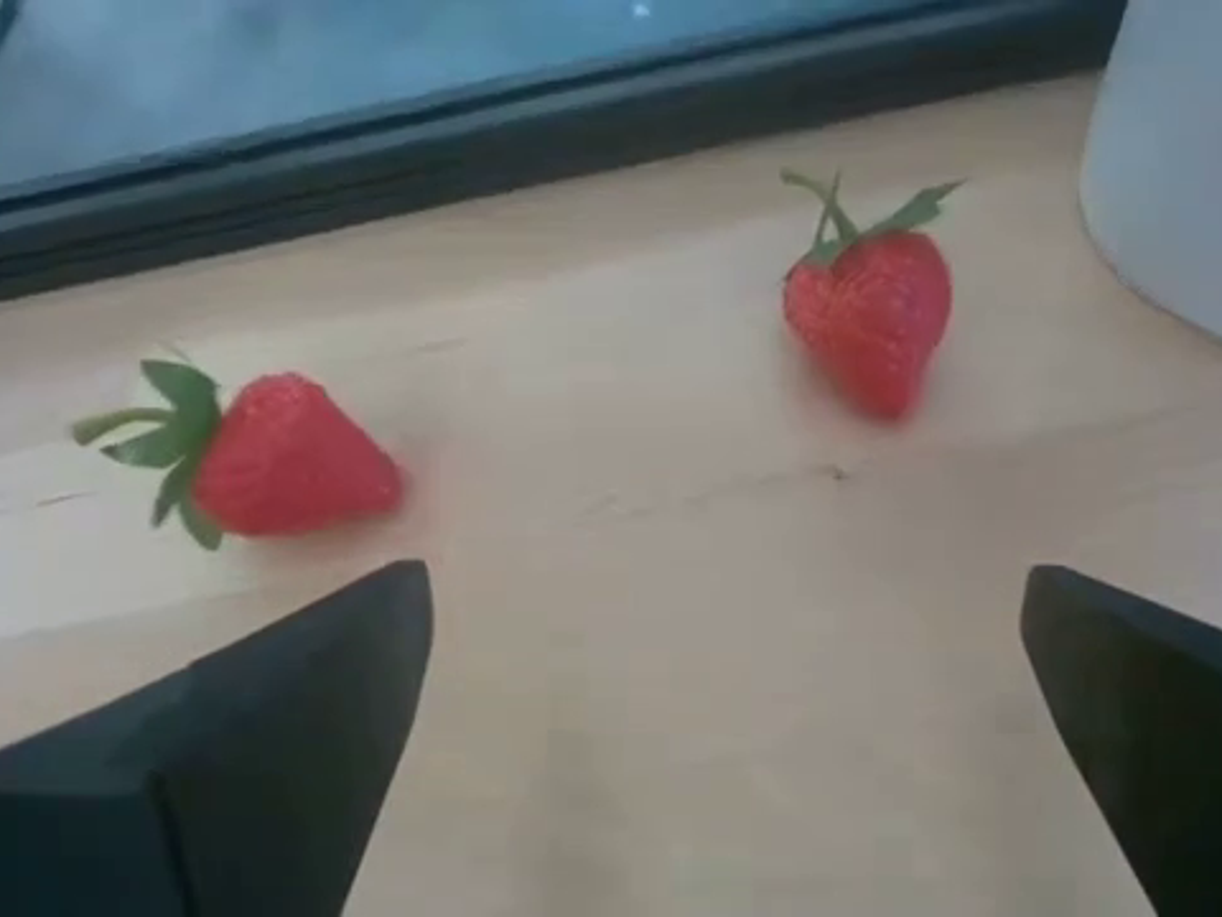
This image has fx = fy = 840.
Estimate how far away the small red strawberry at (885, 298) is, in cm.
15.7
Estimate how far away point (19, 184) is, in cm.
21.6
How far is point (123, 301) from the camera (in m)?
0.215
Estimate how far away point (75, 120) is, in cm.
182.1
